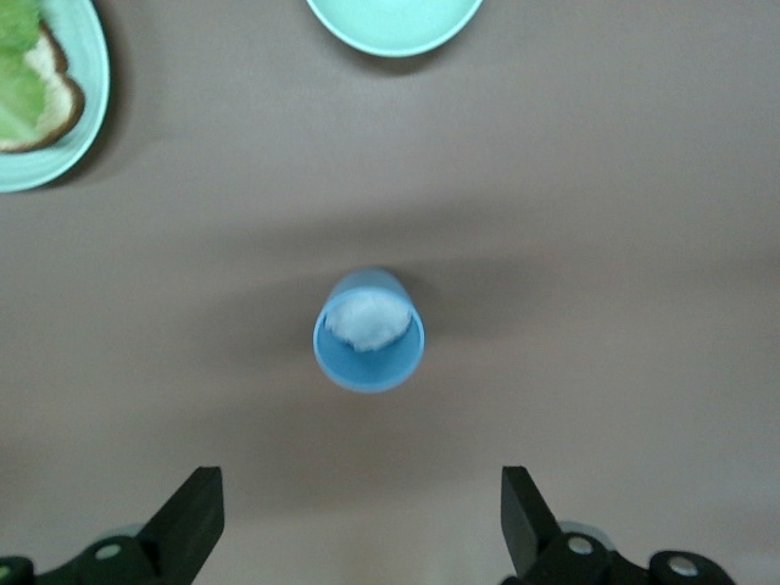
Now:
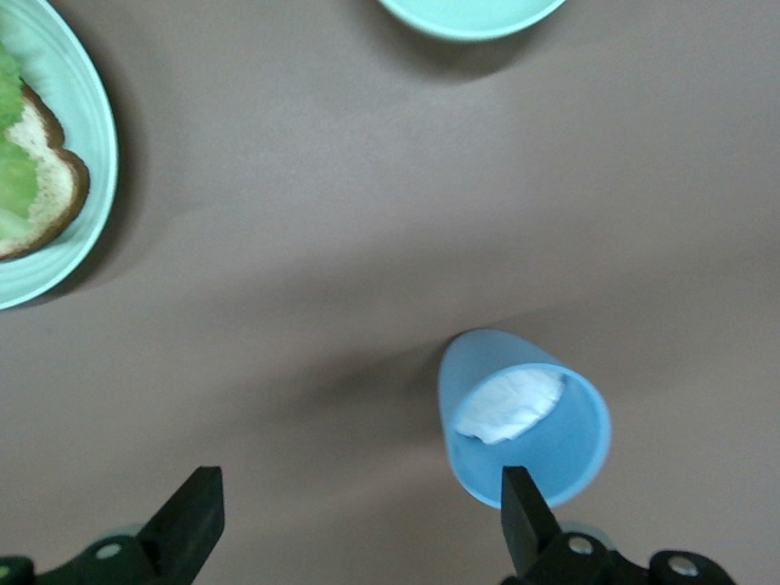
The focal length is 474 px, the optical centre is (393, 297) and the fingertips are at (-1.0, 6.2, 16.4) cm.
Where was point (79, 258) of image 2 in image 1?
[71, 163]
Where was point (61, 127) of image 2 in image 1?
[66, 57]
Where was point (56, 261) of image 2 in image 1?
[52, 161]
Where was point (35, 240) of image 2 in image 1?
[37, 142]
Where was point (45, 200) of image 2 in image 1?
[49, 113]
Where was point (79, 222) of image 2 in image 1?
[73, 134]
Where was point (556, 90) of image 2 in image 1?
[453, 96]
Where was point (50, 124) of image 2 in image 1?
[58, 54]
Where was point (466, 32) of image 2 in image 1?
[380, 50]
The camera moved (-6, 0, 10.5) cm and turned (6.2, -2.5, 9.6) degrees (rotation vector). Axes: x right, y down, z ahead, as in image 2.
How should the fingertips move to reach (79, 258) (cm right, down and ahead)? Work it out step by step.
In image 1: (71, 163)
Lens distortion: small, but the point shifts too little to triangulate reliably
Depth ≈ 27.6 cm
Right of the camera ≈ -18.5 cm
Down from the camera ≈ -2.3 cm
Offset = (right, down, depth) - fingertips = (-18.5, -2.3, 27.6) - (-1.0, 6.2, 16.4) = (-17.5, -8.5, 11.2) cm
Would closing now pinch that exact spot? no
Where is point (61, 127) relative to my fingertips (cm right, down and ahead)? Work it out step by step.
In image 1: (66, 57)
Lens distortion: small
Corrected for the turn = (66, 57) rotated by (-6.2, 2.5, -9.6) degrees = (79, 175)
Disparity in y = 175 - 127 = 48 px
Pixels from centre = 175 - 297 = -122 px
Depth = (focal length × move down - pixels from centre × move ahead) / disparity = (474 × 0 - (-122) × 10.5) / 48 = (0 - (-1281)) / 48 = 1281 / 48 = 26.7 cm
Right of the camera ≈ -19.0 cm
Down from the camera ≈ -9.7 cm
Offset = (right, down, depth) - fingertips = (-19.0, -9.7, 26.7) - (-1.0, 6.2, 16.4) = (-18.0, -15.9, 10.3) cm
Would closing now pinch that exact spot? no
